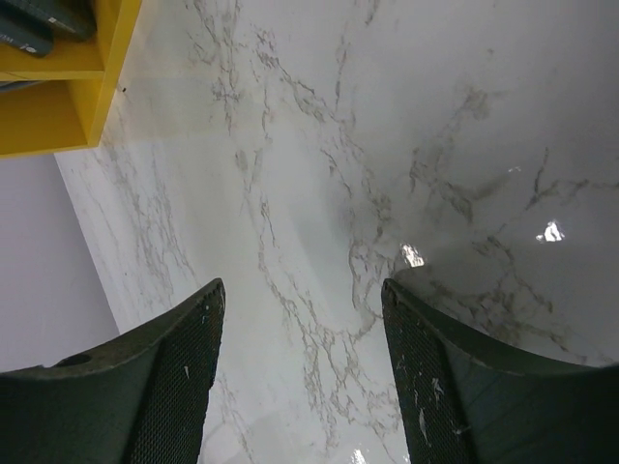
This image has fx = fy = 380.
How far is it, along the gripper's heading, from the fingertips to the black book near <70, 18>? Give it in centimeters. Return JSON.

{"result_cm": 22.7}

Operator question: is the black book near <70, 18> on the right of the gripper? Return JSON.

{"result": false}

